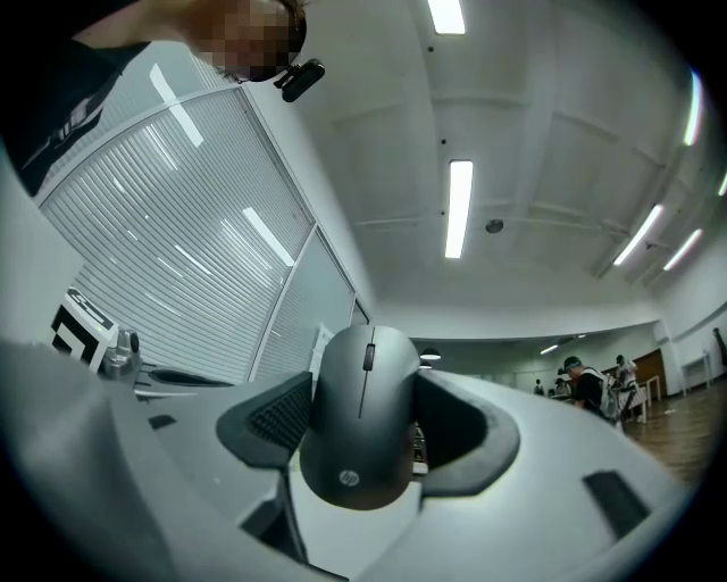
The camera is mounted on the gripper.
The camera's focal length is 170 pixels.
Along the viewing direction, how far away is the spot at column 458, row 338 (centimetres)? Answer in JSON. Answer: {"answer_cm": 256.5}
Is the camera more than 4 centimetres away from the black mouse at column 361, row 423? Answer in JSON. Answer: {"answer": true}
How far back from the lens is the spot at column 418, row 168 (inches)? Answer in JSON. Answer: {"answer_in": 73.9}
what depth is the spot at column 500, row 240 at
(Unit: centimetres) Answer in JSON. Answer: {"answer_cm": 248.5}
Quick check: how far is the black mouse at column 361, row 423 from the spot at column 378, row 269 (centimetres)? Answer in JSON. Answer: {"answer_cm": 335.4}
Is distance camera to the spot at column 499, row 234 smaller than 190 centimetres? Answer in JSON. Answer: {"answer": false}
